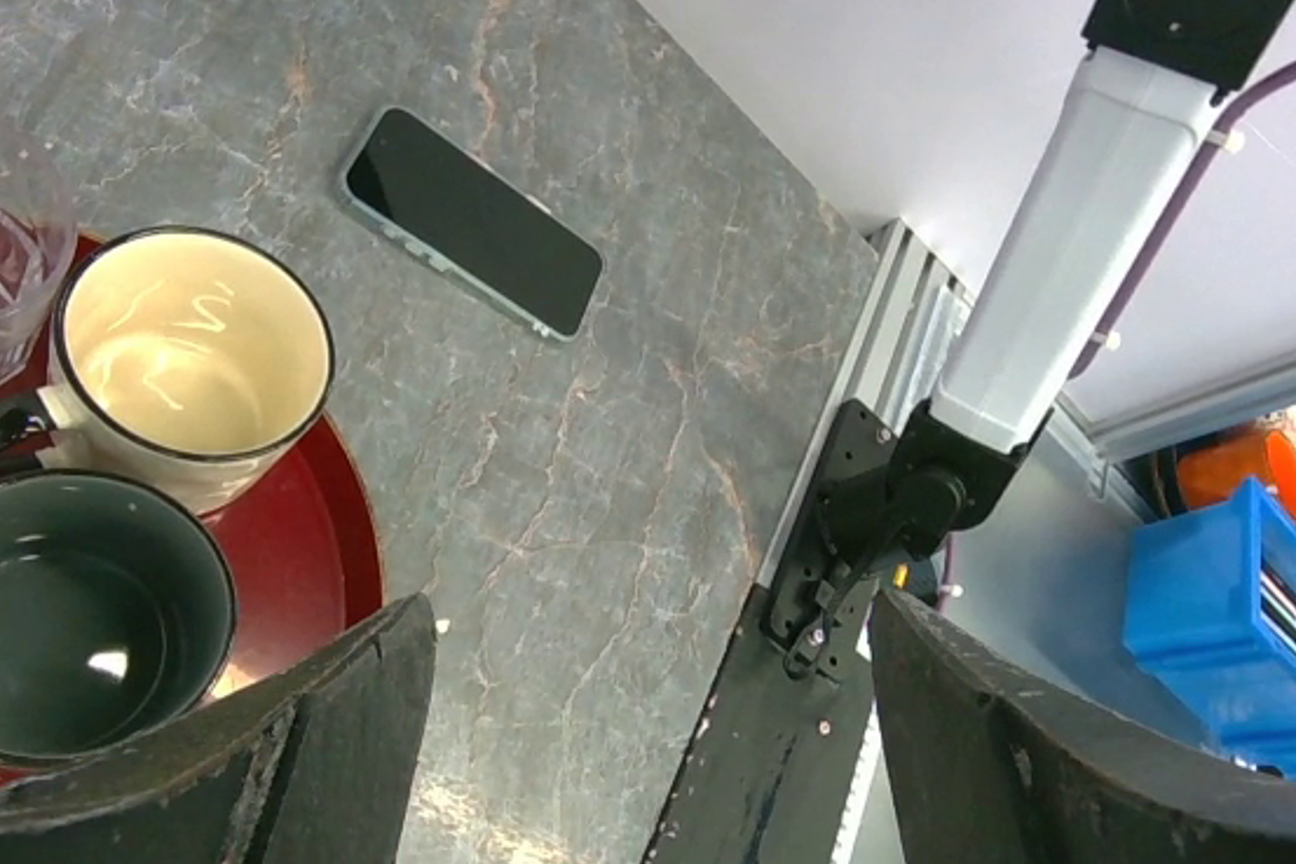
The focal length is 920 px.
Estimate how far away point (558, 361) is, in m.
0.521
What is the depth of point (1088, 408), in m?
0.864
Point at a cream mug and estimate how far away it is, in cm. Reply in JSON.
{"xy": [191, 359], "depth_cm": 37.9}
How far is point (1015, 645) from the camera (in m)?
0.692
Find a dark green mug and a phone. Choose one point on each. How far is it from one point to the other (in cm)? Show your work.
Dark green mug: at (66, 598), depth ~ 33.5 cm
Phone: at (437, 200), depth ~ 49.0 cm
Gap across the image ~ 21.9 cm
Depth gap = 49.0 - 33.5 = 15.5 cm
Straight-line distance = sqrt(gap across the image**2 + depth gap**2) = sqrt(21.9**2 + 15.5**2) = 26.8 cm
